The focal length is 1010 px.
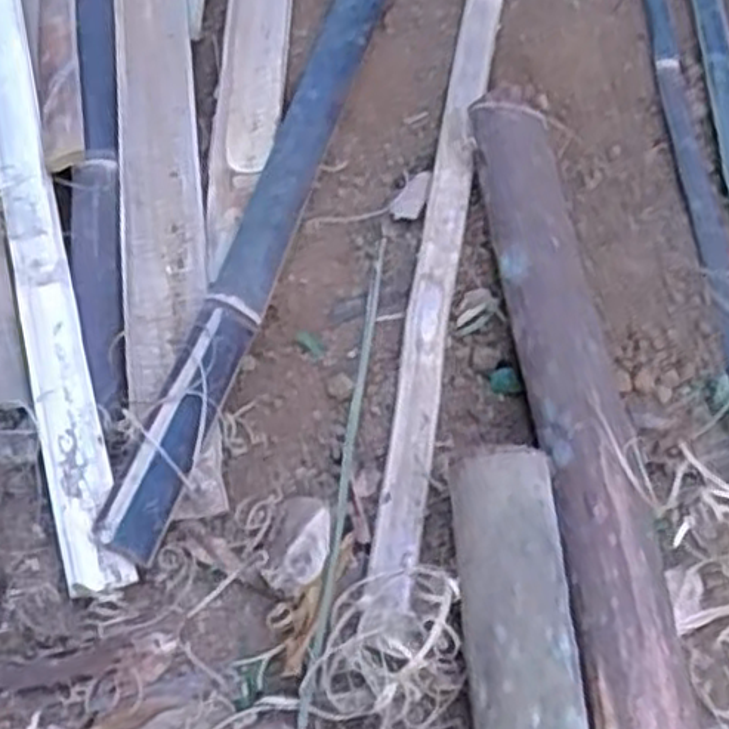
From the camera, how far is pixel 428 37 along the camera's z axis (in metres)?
0.899

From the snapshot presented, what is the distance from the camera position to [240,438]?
0.697 metres

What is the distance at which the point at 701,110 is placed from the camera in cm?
89.1

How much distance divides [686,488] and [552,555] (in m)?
0.144

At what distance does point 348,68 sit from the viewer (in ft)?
2.779

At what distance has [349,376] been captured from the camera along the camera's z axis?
0.725m

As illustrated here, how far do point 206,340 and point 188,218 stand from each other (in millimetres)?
128

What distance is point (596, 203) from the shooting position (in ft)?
2.705

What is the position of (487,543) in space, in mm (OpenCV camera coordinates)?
(72, 106, 610)

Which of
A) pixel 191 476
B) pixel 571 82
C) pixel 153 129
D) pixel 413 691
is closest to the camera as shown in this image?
pixel 413 691

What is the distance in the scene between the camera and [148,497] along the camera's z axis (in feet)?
2.106

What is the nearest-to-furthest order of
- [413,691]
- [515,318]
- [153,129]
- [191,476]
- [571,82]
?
[413,691] → [191,476] → [515,318] → [153,129] → [571,82]

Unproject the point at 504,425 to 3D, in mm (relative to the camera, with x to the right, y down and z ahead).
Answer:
(98, 42, 725)

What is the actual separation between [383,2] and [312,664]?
579 millimetres

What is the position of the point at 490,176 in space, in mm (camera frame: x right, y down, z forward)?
(95, -144, 782)

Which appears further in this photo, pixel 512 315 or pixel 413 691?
pixel 512 315

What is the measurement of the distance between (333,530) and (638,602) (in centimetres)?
18.6

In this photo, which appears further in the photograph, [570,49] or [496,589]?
[570,49]

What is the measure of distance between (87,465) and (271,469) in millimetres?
126

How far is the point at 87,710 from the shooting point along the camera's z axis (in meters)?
0.588

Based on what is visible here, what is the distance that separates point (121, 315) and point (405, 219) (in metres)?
0.235

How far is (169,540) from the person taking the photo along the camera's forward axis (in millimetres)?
651

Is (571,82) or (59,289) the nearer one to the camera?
(59,289)
